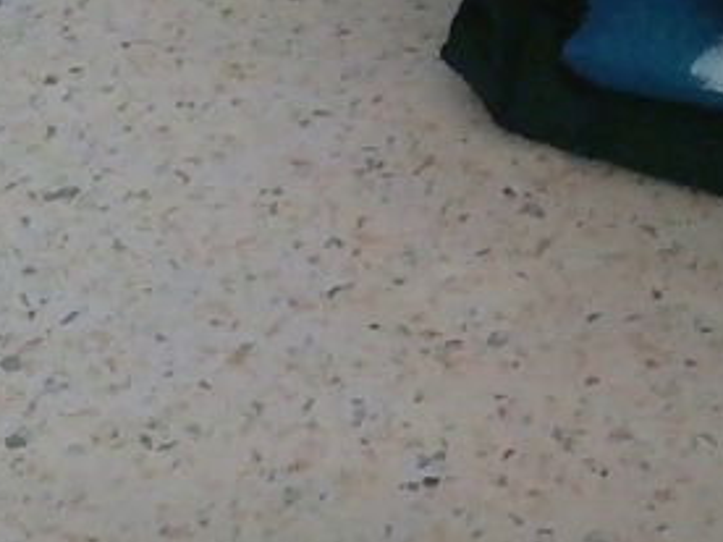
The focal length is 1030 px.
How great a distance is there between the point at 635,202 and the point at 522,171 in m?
0.025

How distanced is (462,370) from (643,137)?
65 millimetres

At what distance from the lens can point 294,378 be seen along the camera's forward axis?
0.192 metres

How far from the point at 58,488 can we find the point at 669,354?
115mm

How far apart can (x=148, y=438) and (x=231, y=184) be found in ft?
0.211

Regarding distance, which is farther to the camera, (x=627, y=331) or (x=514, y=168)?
(x=514, y=168)

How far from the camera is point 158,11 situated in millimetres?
263

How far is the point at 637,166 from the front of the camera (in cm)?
22.1

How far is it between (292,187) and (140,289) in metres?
0.041

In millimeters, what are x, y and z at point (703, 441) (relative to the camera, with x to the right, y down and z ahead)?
(62, 31, 184)

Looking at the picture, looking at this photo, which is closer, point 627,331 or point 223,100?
point 627,331

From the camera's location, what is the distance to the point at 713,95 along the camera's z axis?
0.661 feet

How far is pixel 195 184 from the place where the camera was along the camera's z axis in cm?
22.4

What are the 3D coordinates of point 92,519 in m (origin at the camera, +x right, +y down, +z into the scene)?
(-0.046, 0.042, 0.173)

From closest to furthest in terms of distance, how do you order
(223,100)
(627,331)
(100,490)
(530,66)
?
(100,490), (627,331), (530,66), (223,100)

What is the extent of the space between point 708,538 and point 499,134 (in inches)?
4.03

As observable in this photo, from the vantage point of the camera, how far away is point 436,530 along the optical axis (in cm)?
17.3

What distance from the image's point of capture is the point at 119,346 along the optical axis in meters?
0.196

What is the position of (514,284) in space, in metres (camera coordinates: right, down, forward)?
(0.031, 0.003, 0.207)

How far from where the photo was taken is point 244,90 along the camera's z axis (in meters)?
0.244

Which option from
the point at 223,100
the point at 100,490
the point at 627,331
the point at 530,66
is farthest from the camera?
the point at 223,100

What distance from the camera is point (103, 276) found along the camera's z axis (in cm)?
20.8

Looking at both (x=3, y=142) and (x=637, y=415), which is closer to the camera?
(x=637, y=415)
